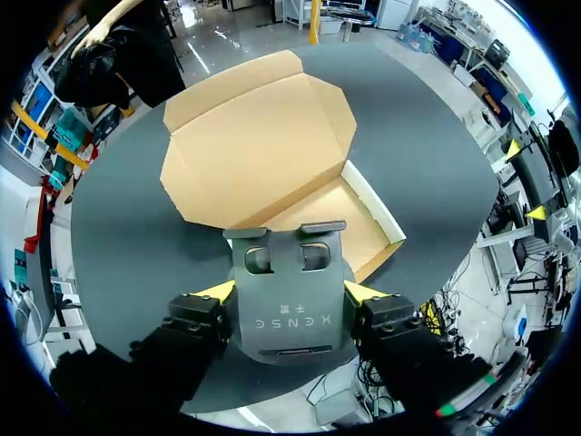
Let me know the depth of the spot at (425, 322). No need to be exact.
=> 30 inches
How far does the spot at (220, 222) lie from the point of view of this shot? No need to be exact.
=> 9 inches
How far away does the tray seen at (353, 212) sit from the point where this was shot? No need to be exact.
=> 11 inches
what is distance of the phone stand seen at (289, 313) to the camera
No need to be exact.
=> 3 inches
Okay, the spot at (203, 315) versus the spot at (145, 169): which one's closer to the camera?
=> the spot at (203, 315)
